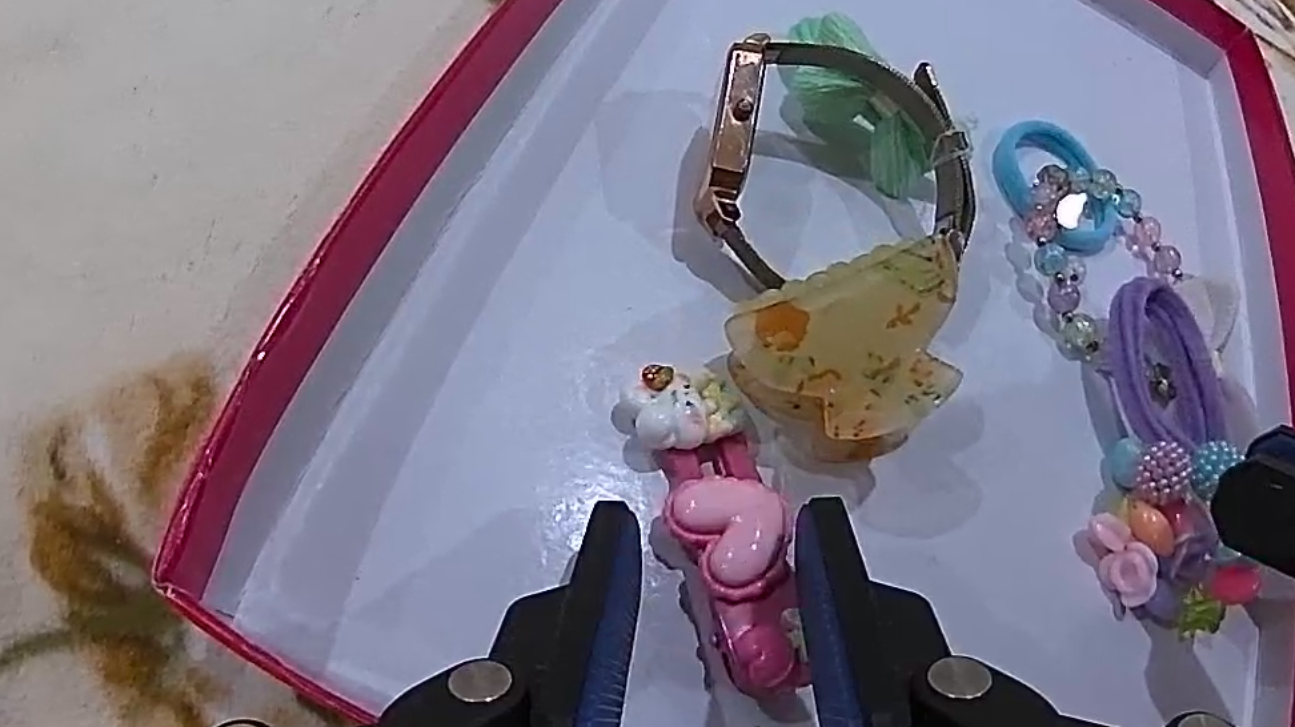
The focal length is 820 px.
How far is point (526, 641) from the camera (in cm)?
9.0
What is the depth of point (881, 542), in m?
0.148
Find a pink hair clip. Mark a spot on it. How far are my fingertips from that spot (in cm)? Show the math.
Where the fingertips would meet: pixel (715, 530), depth ≈ 13.1 cm
Pink hair clip: pixel (728, 519), depth ≈ 13.0 cm
Forward = object depth − fingertip depth = 13.0 − 13.1 = -0.1 cm
Right of the fingertips ≈ 0.2 cm
Down from the fingertips ≈ -0.2 cm
Straight-line distance = √(forward² + right² + down²) = √((-0.1)² + 0.2² + (-0.2)²) = 0.3 cm
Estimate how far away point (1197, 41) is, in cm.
26.3
